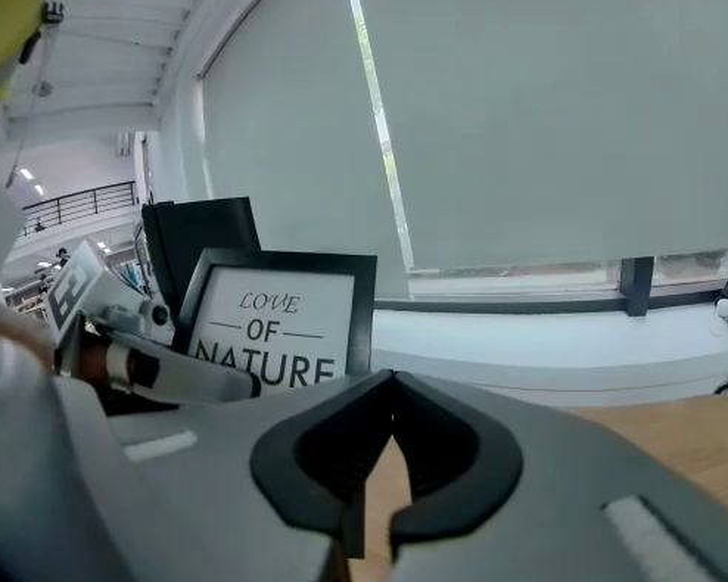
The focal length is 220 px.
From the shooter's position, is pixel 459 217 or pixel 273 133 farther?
pixel 273 133

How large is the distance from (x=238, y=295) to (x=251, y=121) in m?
1.486

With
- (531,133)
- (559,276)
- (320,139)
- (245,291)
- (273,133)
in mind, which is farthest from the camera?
(273,133)

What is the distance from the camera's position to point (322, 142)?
0.855m

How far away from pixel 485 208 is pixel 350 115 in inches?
25.40

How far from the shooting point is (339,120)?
2.509 feet

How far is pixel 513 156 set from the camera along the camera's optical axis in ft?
1.620

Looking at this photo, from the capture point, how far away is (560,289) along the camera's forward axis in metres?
0.692

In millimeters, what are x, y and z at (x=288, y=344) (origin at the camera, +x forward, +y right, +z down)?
(152, -52, 37)

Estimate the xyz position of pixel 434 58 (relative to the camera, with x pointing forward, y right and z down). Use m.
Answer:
(0.476, 0.209, -0.764)

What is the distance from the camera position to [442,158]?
2.024 feet

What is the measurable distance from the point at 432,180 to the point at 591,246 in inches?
22.03

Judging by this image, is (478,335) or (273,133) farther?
(273,133)

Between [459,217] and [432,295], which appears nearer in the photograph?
[459,217]

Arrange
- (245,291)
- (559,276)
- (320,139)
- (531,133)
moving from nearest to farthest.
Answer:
(245,291)
(531,133)
(559,276)
(320,139)

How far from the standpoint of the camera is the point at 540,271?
2.428 ft

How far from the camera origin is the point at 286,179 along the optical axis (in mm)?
1059

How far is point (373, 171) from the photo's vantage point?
77.7 cm

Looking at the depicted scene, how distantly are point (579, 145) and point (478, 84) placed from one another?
1.180 ft

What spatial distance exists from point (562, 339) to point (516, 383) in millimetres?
216

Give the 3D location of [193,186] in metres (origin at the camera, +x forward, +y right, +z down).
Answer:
(1.606, -1.526, -0.860)

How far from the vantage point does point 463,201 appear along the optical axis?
63.7cm

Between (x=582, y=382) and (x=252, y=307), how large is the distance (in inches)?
30.61
